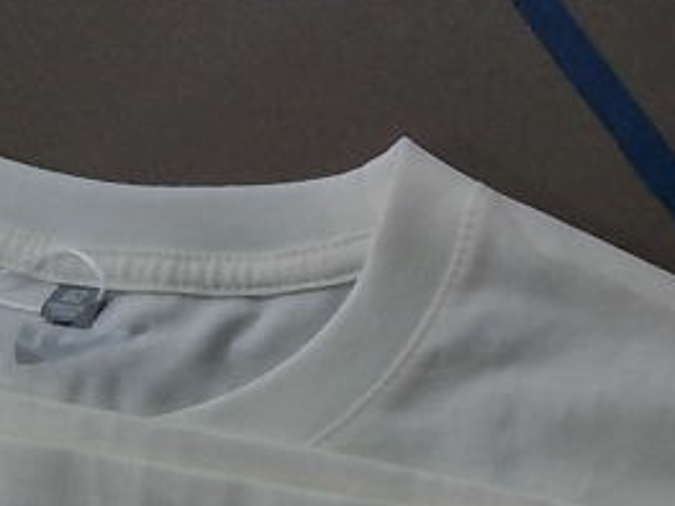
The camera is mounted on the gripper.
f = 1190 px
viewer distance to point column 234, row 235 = 30.3 centimetres.
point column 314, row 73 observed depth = 31.2 centimetres.
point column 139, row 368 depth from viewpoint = 30.7 centimetres.
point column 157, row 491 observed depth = 29.7 centimetres.
